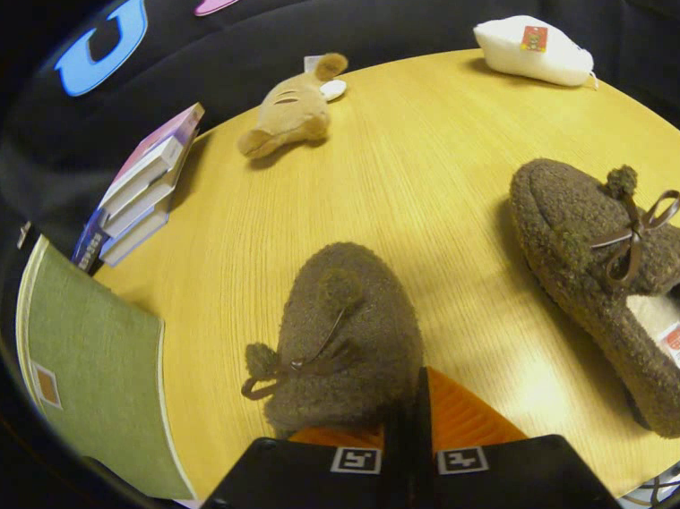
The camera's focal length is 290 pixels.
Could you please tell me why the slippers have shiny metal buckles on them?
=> The slippers don't have metal buckles; they have brown bows with pom-poms.
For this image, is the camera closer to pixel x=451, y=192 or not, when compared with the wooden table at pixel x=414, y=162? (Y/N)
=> Y.
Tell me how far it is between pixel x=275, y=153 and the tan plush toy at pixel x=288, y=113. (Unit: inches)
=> 2.9in.
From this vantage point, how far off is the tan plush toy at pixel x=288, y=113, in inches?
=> 12.7in.
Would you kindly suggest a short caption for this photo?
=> Gripper reaching for a fuzzy slipper
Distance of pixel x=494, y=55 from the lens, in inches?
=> 11.4in.
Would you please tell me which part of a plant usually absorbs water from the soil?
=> The roots
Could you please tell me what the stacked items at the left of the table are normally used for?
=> Reading
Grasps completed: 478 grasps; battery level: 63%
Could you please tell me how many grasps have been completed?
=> 478 grasps
